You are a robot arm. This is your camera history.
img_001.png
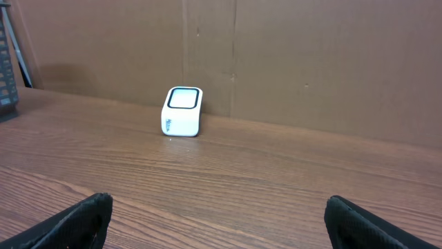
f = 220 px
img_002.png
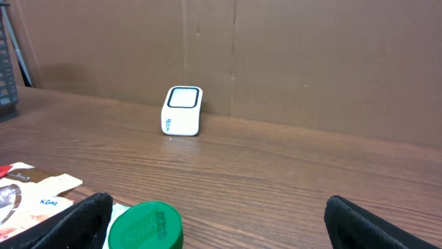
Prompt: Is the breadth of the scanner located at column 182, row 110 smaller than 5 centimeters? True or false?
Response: false

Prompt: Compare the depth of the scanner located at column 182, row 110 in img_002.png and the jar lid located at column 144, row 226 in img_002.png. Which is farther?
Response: the scanner

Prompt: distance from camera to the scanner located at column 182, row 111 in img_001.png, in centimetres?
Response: 52.3 centimeters

